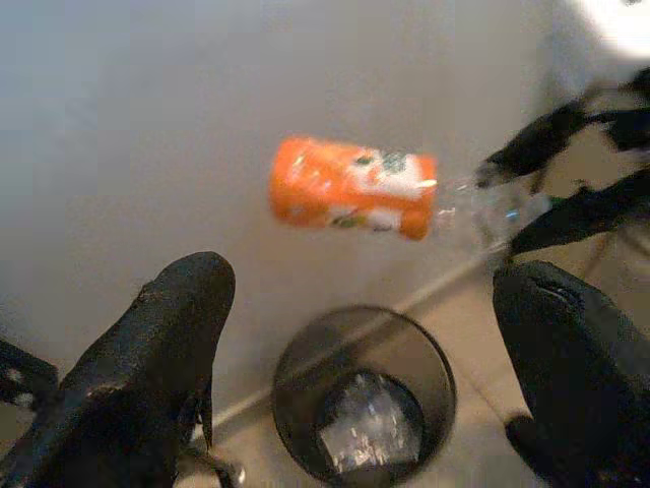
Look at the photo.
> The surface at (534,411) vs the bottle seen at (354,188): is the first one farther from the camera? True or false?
False
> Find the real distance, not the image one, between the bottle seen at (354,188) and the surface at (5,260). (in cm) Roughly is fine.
30 centimeters
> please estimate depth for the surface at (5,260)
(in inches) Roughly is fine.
13 inches
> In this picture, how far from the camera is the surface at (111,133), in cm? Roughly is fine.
31 centimeters
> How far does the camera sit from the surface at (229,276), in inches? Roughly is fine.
4 inches
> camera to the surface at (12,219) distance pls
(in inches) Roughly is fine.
13 inches
